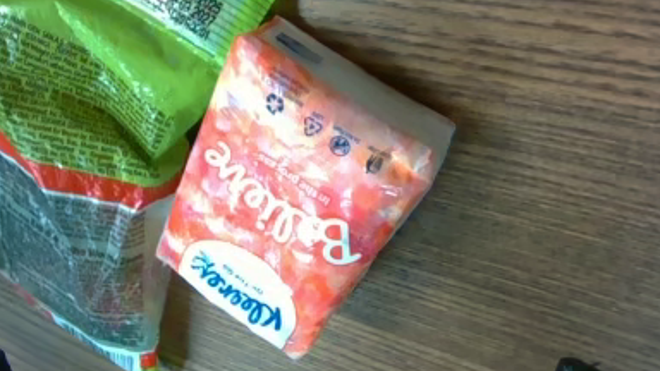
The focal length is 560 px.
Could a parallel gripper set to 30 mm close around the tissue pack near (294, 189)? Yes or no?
No
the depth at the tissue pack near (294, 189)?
5.1 in
